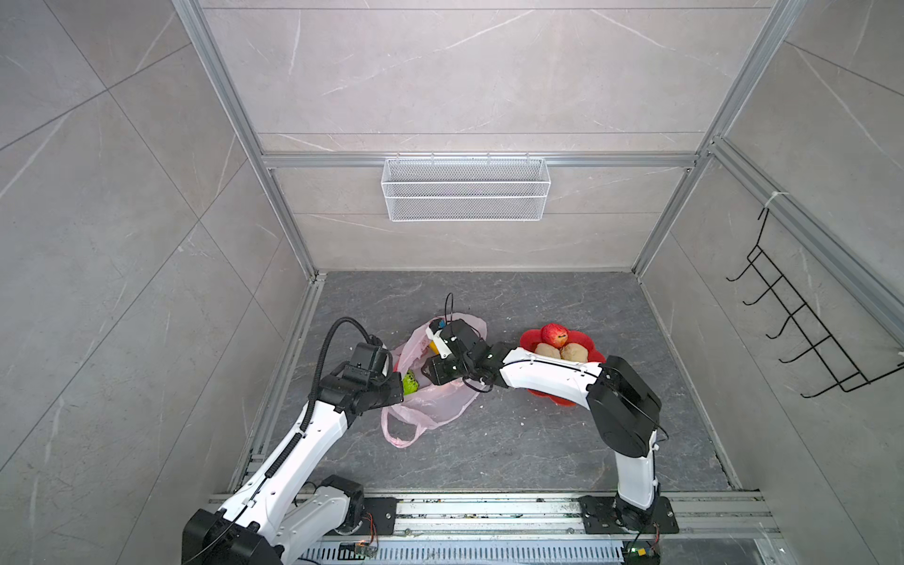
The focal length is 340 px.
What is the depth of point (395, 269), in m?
1.26
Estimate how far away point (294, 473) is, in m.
0.45
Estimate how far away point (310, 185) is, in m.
1.01
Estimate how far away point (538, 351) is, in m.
0.98
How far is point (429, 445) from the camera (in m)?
0.85
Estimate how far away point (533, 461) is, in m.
0.83
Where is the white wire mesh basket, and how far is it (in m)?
(411, 191), 0.908 m
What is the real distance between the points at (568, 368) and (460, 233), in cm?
70.6
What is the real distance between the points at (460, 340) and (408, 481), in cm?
37.9
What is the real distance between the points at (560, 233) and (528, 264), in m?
0.17
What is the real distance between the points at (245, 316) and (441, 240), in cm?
62.0
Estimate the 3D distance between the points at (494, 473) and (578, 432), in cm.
24.1
